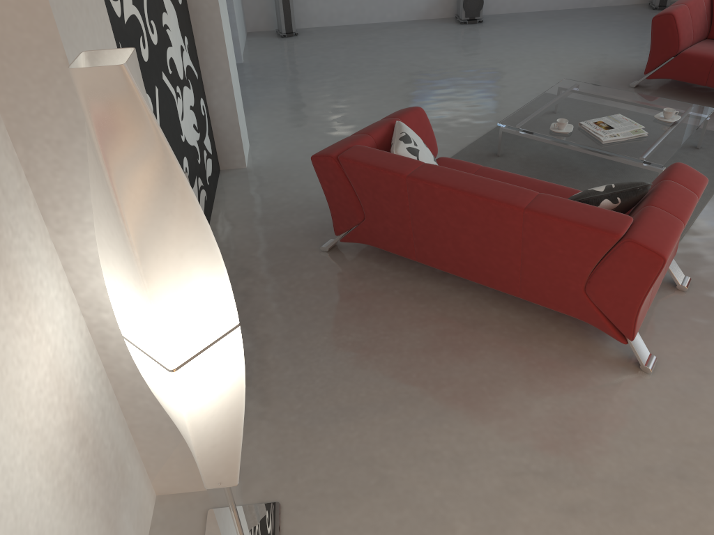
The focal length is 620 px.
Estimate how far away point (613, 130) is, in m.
4.247
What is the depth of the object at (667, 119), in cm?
435.8
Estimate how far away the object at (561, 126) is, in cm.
429.5
